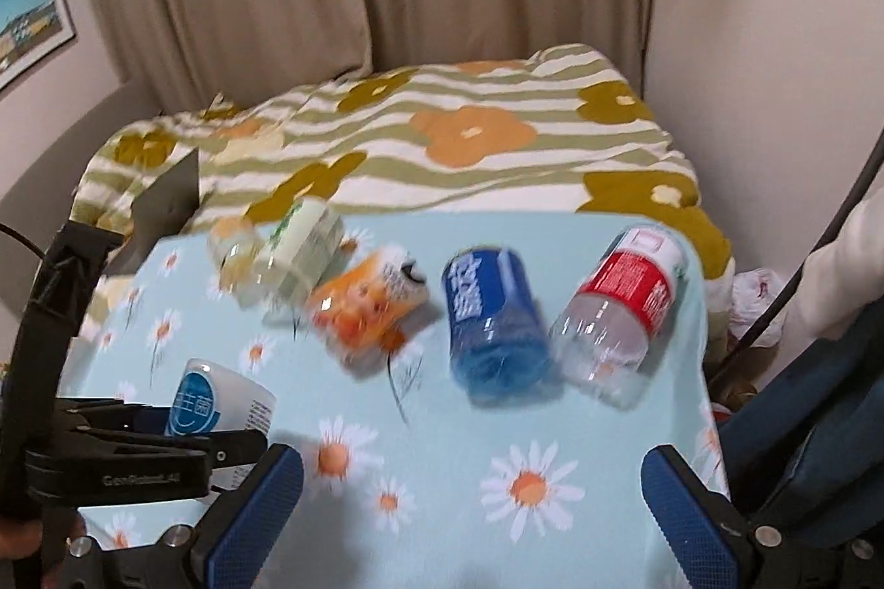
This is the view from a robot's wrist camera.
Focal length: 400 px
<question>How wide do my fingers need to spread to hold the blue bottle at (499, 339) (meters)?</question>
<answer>0.057 meters</answer>
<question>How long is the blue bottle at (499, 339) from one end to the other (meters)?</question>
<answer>0.105 meters</answer>
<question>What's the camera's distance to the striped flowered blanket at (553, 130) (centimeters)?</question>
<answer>81.2 centimeters</answer>
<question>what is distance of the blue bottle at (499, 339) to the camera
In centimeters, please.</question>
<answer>23.9 centimeters</answer>
